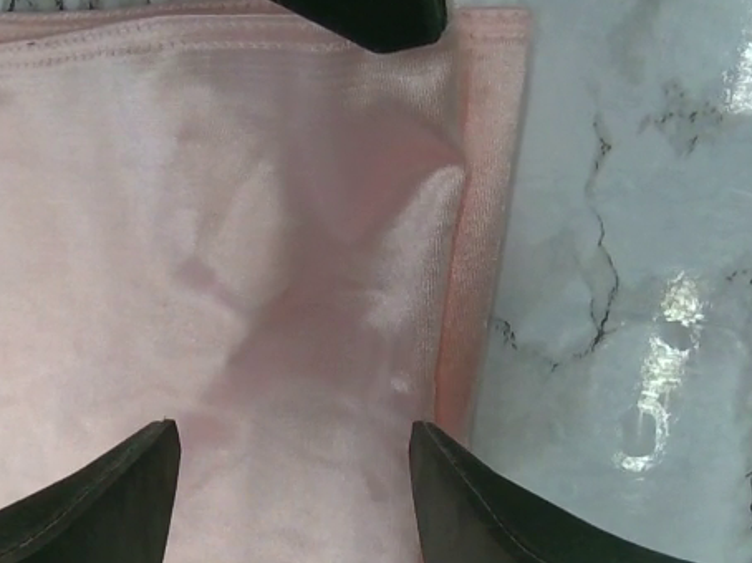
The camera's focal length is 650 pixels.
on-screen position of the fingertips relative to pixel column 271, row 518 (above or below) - Above
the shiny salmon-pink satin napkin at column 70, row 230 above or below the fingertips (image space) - Above
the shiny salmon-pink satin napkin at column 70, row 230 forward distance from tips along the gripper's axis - 6.9 cm
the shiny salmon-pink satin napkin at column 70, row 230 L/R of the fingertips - Left
